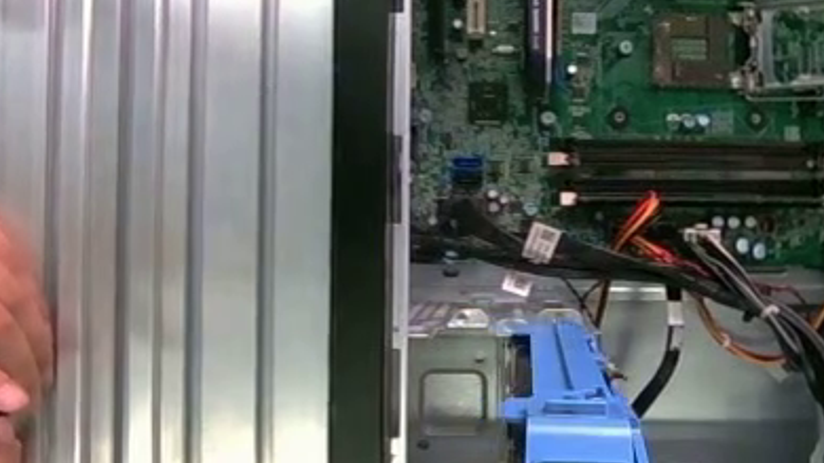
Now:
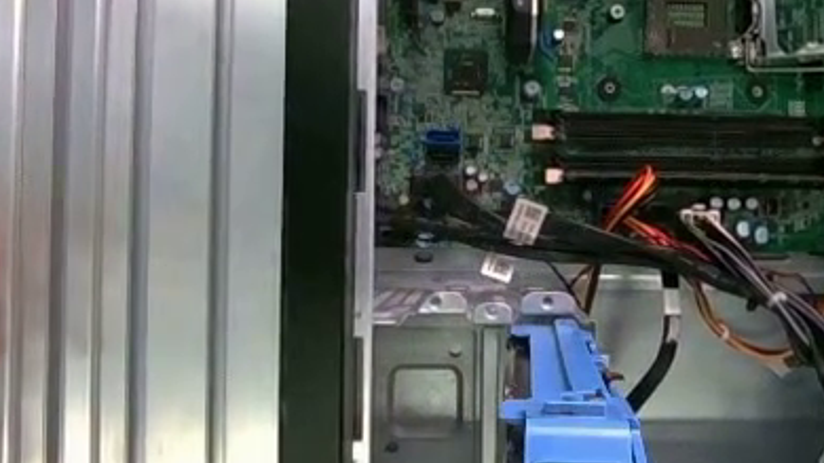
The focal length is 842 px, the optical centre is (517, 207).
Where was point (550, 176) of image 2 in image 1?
[564, 199]
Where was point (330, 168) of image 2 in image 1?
[371, 204]
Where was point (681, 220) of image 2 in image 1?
[684, 239]
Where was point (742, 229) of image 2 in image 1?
[741, 246]
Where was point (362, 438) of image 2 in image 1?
[399, 436]
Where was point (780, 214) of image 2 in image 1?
[777, 231]
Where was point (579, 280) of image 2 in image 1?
[591, 293]
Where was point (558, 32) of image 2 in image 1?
[572, 67]
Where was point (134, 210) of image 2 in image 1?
[190, 230]
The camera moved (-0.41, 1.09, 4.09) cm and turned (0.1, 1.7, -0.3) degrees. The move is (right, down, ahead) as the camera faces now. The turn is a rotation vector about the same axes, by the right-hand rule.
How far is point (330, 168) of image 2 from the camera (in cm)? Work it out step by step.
Same point in image 1: (371, 204)
Lens distortion: small
Without the rotation = (371, 204) rotated by (-0.1, -1.7, 0.3) degrees = (345, 205)
Disparity in y = 205 - 168 = 37 px
Pixels from centre = 205 - 207 = -2 px
Depth = (focal length * move down - pixels from centre * move ahead) / disparity = (842 * 1.09 - (-2) * 4.09) / 37 = (917.78 - (-8.18)) / 37 = 925.96 / 37 = 25.0 cm
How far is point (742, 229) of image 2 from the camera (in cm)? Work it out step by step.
Same point in image 1: (741, 246)
Lens distortion: small
Without the rotation = (741, 246) rotated by (-0.1, -1.7, 0.3) degrees = (714, 248)
Disparity in x = 714 - 742 = -28 px
Pixels from centre = 714 - 517 = 197 px
Depth = (focal length * move right - pixels from centre * move ahead) / disparity = (842 * (-0.41) - 197 * 4.09) / (-28) = (-345.22 - 805.73) / (-28) = -1150.95 / (-28) = 41.1 cm
